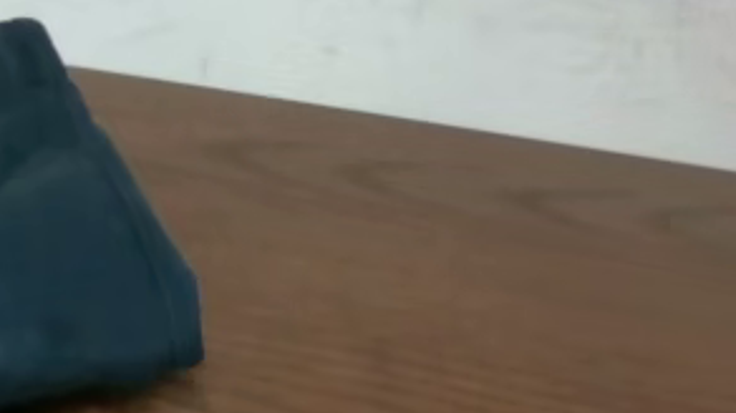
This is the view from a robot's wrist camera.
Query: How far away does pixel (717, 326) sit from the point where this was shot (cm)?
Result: The camera sees pixel (717, 326) at a depth of 46.9 centimetres.
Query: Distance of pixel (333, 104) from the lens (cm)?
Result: Seen from the camera, pixel (333, 104) lies at a depth of 62.2 centimetres.
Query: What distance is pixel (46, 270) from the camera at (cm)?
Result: The camera is separated from pixel (46, 270) by 27.0 centimetres.
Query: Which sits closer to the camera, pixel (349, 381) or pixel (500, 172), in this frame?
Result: Measured from the camera, the closer of pixel (349, 381) and pixel (500, 172) is pixel (349, 381).
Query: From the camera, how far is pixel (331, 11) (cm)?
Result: Relative to the camera, pixel (331, 11) sits at a depth of 58.9 centimetres.
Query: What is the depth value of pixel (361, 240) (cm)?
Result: Measured from the camera, pixel (361, 240) is 46.8 centimetres away.
